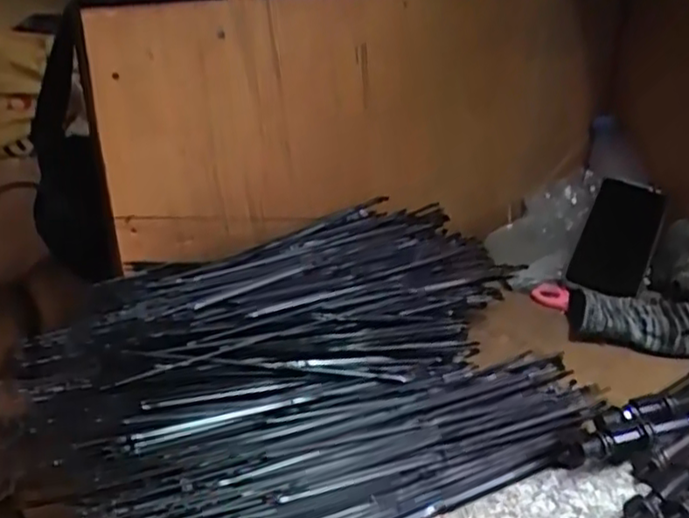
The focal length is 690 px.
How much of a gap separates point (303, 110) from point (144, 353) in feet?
0.905

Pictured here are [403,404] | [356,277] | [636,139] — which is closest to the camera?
[403,404]

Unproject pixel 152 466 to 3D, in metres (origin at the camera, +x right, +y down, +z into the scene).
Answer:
(-0.126, 0.136, 0.451)

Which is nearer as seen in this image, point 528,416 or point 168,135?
point 528,416

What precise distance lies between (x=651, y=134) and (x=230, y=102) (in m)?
0.462

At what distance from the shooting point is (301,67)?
0.613 meters

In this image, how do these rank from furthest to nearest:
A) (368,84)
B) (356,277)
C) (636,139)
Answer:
1. (636,139)
2. (368,84)
3. (356,277)

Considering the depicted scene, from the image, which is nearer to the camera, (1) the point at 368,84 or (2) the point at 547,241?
(1) the point at 368,84

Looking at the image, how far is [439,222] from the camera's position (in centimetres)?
68.3

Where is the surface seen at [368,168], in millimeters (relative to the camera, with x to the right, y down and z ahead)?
(24, -92, 697)

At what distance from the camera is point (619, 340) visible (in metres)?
0.607

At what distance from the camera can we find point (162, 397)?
0.500m

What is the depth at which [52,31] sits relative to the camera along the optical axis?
1.057m

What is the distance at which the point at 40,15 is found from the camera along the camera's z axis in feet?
3.356

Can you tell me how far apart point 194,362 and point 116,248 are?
7.04 inches

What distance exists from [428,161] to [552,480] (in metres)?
0.364

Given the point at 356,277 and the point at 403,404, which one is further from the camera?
the point at 356,277

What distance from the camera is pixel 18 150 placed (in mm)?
1048

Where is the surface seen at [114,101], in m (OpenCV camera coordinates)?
(-0.189, -0.129, 0.565)

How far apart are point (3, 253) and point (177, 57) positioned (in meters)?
0.515

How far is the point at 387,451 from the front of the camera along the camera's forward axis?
1.485 ft

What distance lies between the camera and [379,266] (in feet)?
1.961

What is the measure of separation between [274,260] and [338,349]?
0.099 m
